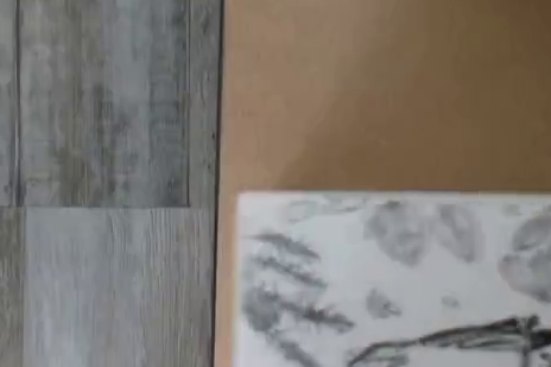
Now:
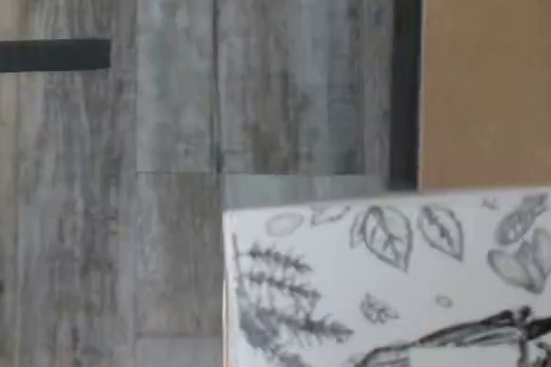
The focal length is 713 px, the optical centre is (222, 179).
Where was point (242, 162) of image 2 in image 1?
[47, 192]
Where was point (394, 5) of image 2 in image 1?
[226, 11]
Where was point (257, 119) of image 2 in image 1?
[65, 142]
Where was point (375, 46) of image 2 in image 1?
[204, 59]
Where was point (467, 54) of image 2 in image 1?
[272, 65]
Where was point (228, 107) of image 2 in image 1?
[32, 127]
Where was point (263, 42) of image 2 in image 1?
[73, 51]
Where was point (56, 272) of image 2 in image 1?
out of view
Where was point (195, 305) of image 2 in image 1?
out of view
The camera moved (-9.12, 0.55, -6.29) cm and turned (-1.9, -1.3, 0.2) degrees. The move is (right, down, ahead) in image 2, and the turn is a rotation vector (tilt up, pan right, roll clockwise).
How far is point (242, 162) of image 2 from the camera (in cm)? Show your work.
Same point in image 1: (47, 192)
Lens distortion: small
Without the rotation = (47, 192) rotated by (1.9, 1.3, -0.2) degrees = (64, 169)
Disparity in x = 64 − 242 = -178 px
Pixels from centre = 64 − 222 = -158 px
Depth = (focal length × move right − pixels from centre × move ahead) ÷ disparity = (713 × (-9.12) − (-158) × (-6.29)) ÷ (-178) = (-6502.56 − 993.82) ÷ (-178) = -7496.38 ÷ (-178) = 42.1 cm
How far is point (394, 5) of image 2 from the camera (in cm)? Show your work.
Same point in image 1: (226, 11)
Lens distortion: small
Without the rotation = (226, 11) rotated by (1.9, 1.3, -0.2) degrees = (242, -14)
Disparity in x = 242 − 394 = -152 px
Pixels from centre = 242 − 222 = 20 px
Depth = (focal length × move right − pixels from centre × move ahead) ÷ disparity = (713 × (-9.12) − 20 × (-6.29)) ÷ (-152) = (-6502.56 − (-125.8)) ÷ (-152) = -6376.76 ÷ (-152) = 42.0 cm
